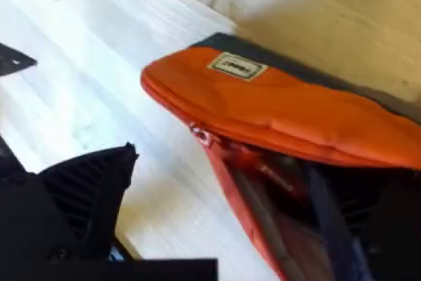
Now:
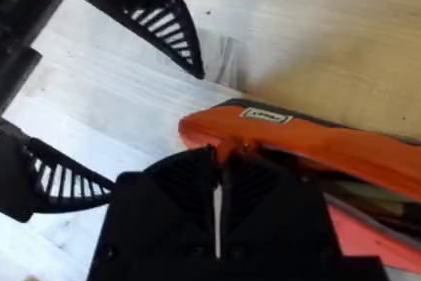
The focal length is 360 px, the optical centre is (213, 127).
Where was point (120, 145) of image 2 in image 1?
[125, 63]
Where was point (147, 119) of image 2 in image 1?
[147, 40]
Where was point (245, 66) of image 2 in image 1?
out of view
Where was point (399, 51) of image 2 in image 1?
out of view
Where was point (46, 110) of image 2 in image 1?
[69, 18]
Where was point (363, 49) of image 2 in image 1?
out of view
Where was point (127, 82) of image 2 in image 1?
out of view
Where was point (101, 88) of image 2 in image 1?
[110, 0]
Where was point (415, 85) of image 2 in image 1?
out of view
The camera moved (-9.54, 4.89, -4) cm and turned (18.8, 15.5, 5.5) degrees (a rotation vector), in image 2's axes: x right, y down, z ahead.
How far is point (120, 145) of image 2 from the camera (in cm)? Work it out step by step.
Same point in image 1: (125, 63)
Lens distortion: small
Without the rotation = (125, 63) rotated by (-18.8, -15.5, -5.5) degrees = (10, 197)
Shift in x = 10 − 120 = -110 px
Pixels from centre = 10 − 213 = -203 px
Depth = (focal length × move right − pixels from centre × move ahead) / shift = (360 × (-9.54) − (-203) × (-4)) / (-110) = (-3434.4 − 812) / (-110) = -4246.4 / (-110) = 38.6 cm
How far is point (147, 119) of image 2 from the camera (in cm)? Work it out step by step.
Same point in image 1: (147, 40)
Lens distortion: small
Without the rotation = (147, 40) rotated by (-18.8, -15.5, -5.5) degrees = (37, 170)
Shift in x = 37 − 147 = -110 px
Pixels from centre = 37 − 213 = -176 px
Depth = (focal length × move right − pixels from centre × move ahead) / shift = (360 × (-9.54) − (-176) × (-4)) / (-110) = (-3434.4 − 704) / (-110) = -4138.4 / (-110) = 37.6 cm
